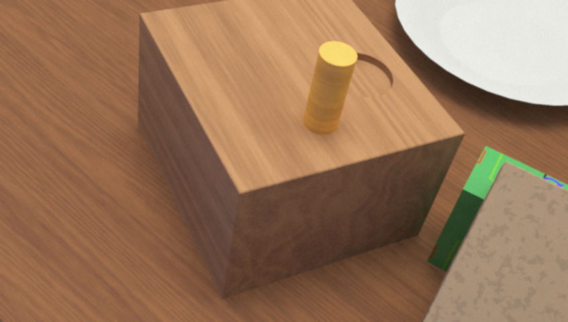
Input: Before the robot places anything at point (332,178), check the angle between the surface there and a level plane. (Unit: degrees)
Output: 90
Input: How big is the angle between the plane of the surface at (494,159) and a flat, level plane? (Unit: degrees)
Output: 0
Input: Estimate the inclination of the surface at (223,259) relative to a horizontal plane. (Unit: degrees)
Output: 90
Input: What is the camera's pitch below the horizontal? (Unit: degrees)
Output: 46
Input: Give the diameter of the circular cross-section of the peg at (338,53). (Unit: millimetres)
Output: 16
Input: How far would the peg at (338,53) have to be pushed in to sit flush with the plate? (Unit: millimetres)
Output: 40
